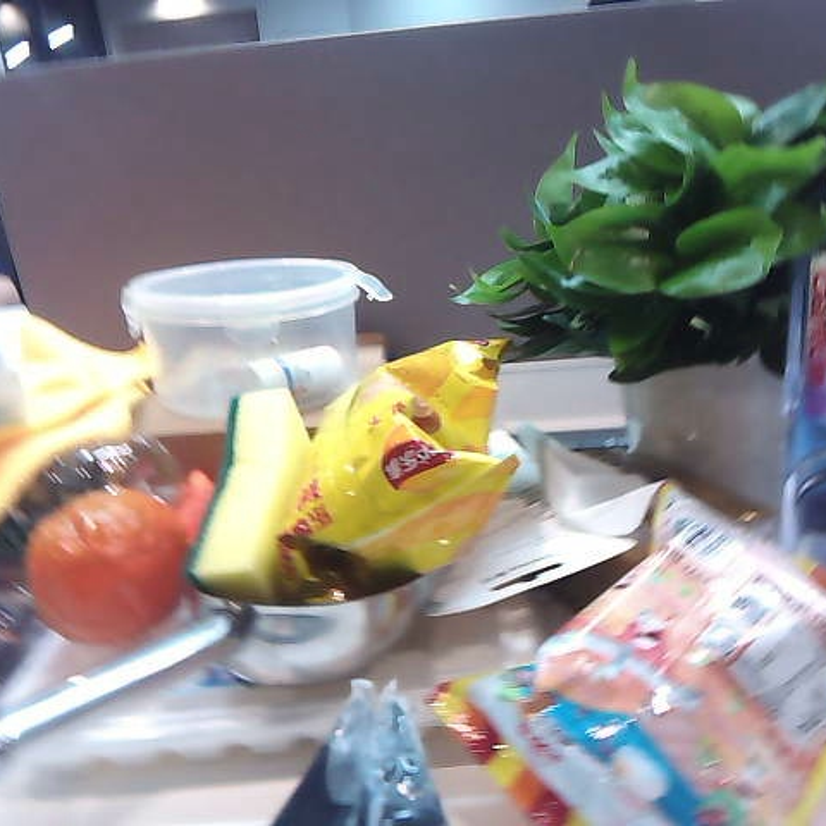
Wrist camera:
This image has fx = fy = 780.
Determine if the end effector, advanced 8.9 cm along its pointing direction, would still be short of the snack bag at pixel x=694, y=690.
Yes.
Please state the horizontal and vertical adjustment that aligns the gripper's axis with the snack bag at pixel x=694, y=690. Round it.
To line the gripper up with the snack bag at pixel x=694, y=690 in its own frame, it should move 9 cm to the right and 14 cm down.
